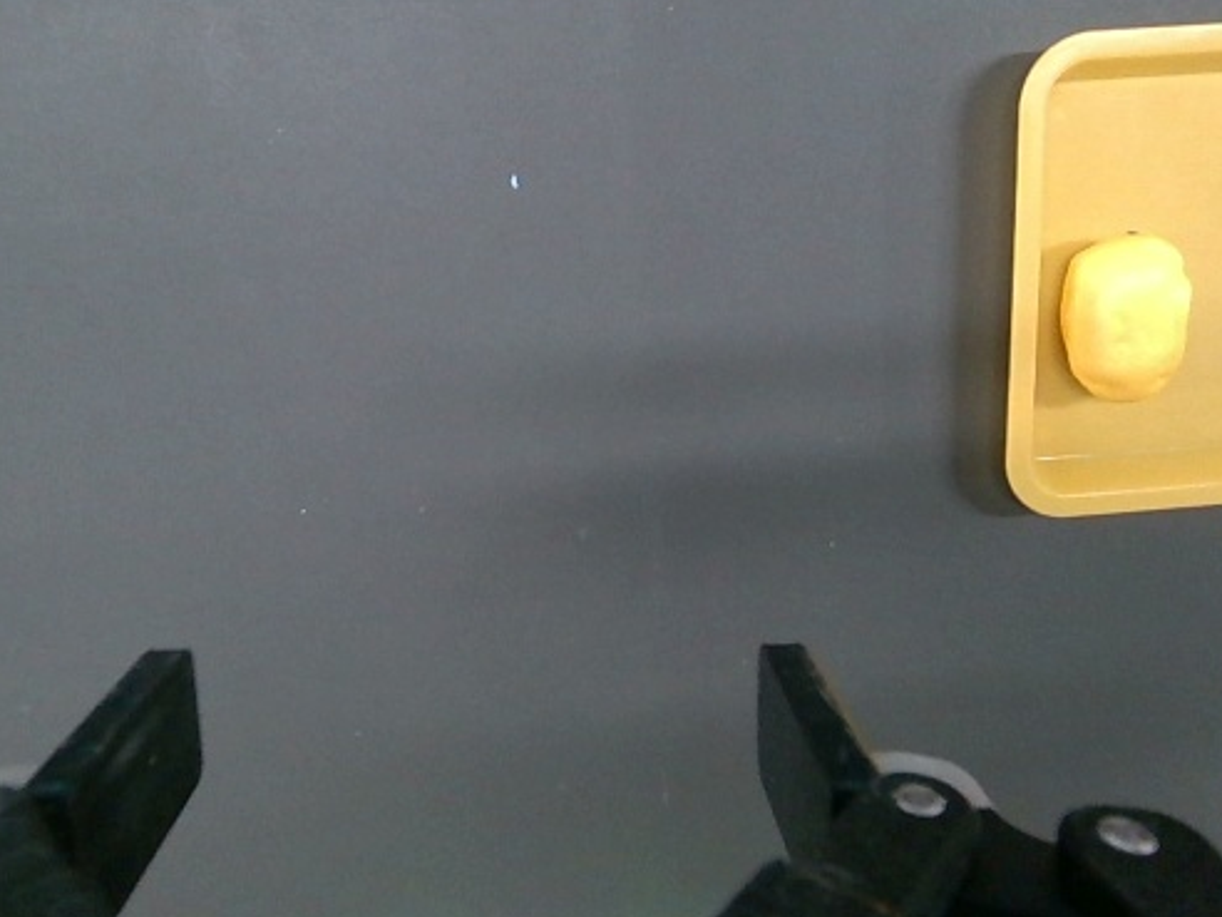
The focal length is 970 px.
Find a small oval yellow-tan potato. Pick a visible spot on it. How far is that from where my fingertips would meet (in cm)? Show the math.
Where the fingertips would meet: at (481, 710), depth ≈ 16.4 cm
Small oval yellow-tan potato: at (1126, 287), depth ≈ 49.6 cm
Forward = object depth − fingertip depth = 49.6 − 16.4 = 33.2 cm
Right of the fingertips ≈ 31.4 cm
Down from the fingertips ≈ -9.3 cm
Distance = √(forward² + right² + down²) = √(33.2² + 31.4² + (-9.3)²) = 46.6 cm
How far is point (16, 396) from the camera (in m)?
0.52
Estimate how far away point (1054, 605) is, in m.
0.58
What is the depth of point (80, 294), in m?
0.51
